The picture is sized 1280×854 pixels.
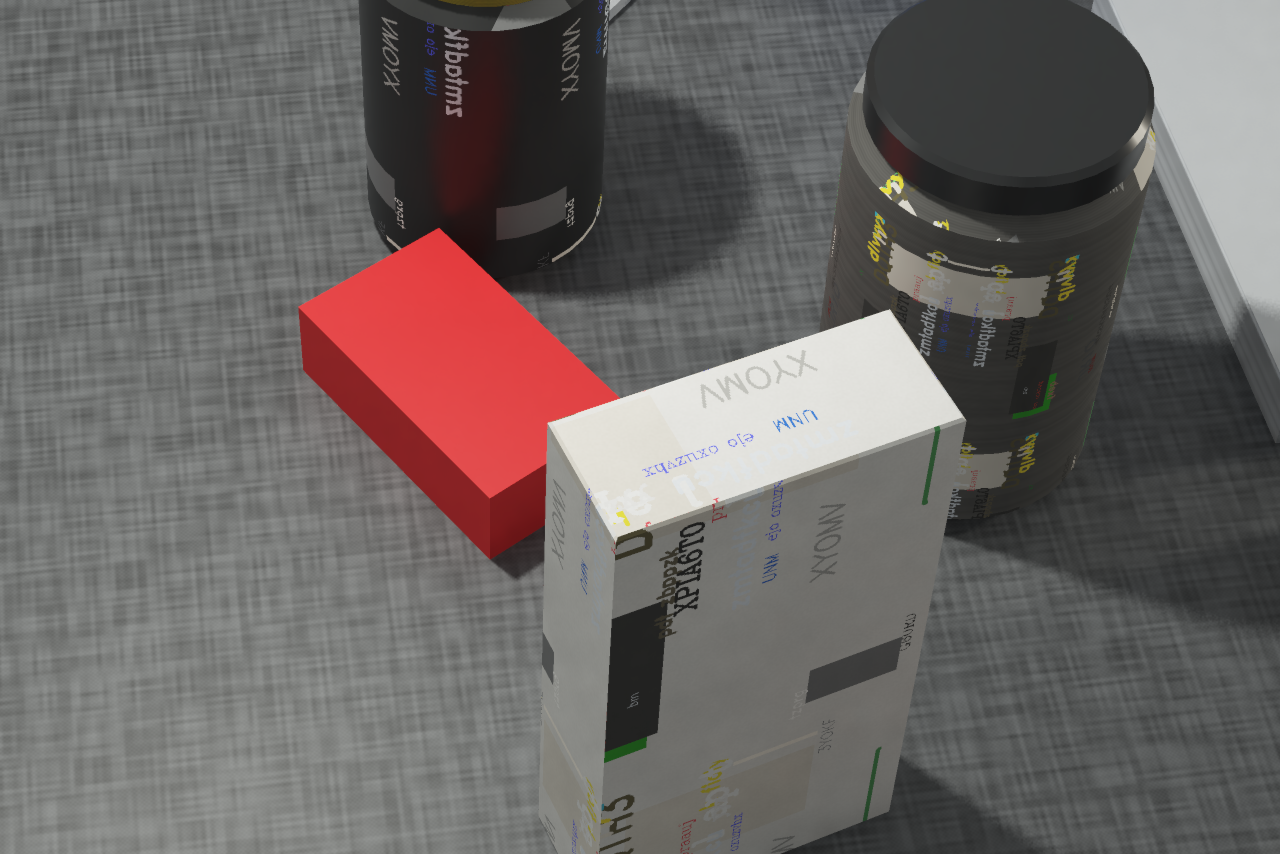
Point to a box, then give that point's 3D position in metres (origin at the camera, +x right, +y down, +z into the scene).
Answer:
(741, 596), at (0.025, 0.042, 0.704)

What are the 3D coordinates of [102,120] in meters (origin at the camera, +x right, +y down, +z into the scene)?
(-0.186, -0.106, 0.993)

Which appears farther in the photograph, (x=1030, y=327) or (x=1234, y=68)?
(x=1234, y=68)

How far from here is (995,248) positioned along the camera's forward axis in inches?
31.27

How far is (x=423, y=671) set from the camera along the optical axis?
0.851 meters

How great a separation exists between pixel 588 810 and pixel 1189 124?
1.180 feet

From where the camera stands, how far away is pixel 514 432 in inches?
34.31

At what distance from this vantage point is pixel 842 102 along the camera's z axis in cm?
101.3

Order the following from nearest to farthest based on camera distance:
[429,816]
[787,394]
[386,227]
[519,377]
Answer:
1. [787,394]
2. [429,816]
3. [519,377]
4. [386,227]

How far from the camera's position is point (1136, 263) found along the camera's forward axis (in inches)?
38.13

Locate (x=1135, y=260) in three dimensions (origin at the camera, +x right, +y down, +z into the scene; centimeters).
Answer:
(16.7, -5.6, 96.9)

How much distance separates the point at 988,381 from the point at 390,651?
19.4 cm

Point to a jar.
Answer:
[997,221]

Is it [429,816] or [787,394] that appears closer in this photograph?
[787,394]

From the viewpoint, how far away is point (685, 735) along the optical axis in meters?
0.742

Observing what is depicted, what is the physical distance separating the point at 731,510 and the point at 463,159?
263mm

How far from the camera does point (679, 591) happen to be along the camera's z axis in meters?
0.690

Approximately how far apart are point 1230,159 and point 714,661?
1.123 feet

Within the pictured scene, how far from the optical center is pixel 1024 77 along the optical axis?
805mm
